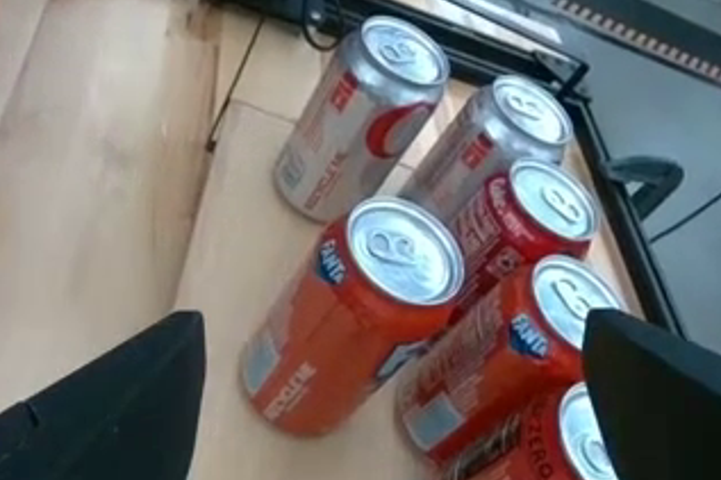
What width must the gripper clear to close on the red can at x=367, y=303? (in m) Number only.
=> 0.059
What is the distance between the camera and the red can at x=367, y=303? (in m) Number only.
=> 0.290
